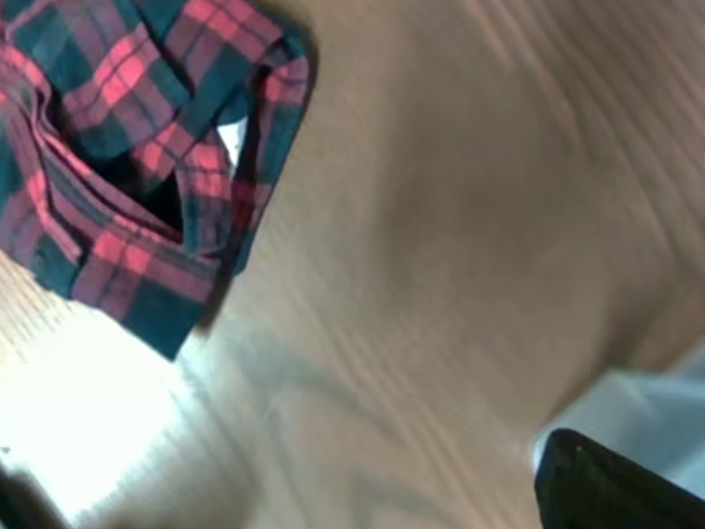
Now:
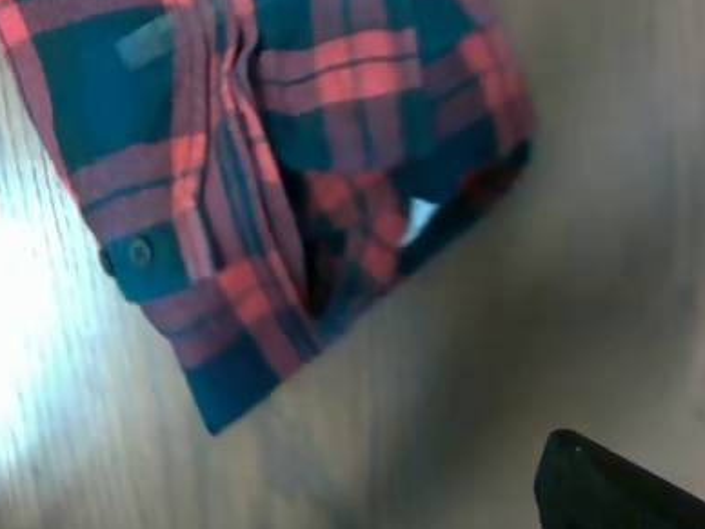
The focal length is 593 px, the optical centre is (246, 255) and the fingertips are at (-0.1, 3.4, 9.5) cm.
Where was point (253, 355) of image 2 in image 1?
[158, 291]
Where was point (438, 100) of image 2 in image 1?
[185, 56]
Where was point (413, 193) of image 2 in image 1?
[210, 125]
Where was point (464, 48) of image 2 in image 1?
[187, 10]
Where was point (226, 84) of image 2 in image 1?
[37, 132]
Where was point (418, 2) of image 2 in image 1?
[144, 2]
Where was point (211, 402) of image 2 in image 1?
[155, 339]
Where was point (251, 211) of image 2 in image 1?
[86, 199]
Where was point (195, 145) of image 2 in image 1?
[38, 179]
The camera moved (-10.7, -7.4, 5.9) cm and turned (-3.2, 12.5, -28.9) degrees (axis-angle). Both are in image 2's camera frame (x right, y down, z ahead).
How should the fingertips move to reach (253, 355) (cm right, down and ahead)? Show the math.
Same point in image 1: (158, 291)
Lens distortion: small
With the camera's turn undone = (158, 291) rotated by (3.2, -12.5, 28.9) degrees = (26, 177)
Shift in x = 26 - 253 = -227 px
Pixels from centre = 26 - 246 = -220 px
Depth = (focal length * move right - pixels from centre * move ahead) / shift = (593 * (-10.7) - (-220) * 5.9) / (-227) = (-6345.1 - (-1298)) / (-227) = -5047.1 / (-227) = 22.2 cm
Right of the camera = (x - centre x) * depth / focal length = (253 - 246) * 22.2 / 593 = 0.3 cm
Down from the camera = (y - centre y) * depth / focal length = (355 - 255) * 22.2 / 593 = 3.7 cm
Offset = (right, down, depth) - fingertips = (0.3, 3.7, 22.2) - (-0.1, 3.4, 9.5) = (0.4, 0.3, 12.7) cm
Would the fingertips close on that exact spot? no
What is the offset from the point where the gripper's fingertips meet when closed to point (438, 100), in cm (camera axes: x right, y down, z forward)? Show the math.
Same point in image 1: (185, 56)
Lens distortion: small
With the camera's turn undone = (185, 56) rotated by (3.2, -12.5, 28.9) degrees = (172, -24)
Shift in x = 172 - 438 = -266 px
Pixels from centre = 172 - 246 = -74 px
Depth = (focal length * move right - pixels from centre * move ahead) / shift = (593 * (-10.7) - (-74) * 5.9) / (-266) = (-6345.1 - (-436.6)) / (-266) = -5908.5 / (-266) = 22.2 cm
Right of the camera = (x - centre x) * depth / focal length = (438 - 246) * 22.2 / 593 = 7.2 cm
Down from the camera = (y - centre y) * depth / focal length = (100 - 255) * 22.2 / 593 = -5.8 cm
Offset = (right, down, depth) - fingertips = (7.2, -5.8, 22.2) - (-0.1, 3.4, 9.5) = (7.3, -9.2, 12.7) cm
Would the fingertips close on that exact spot? no
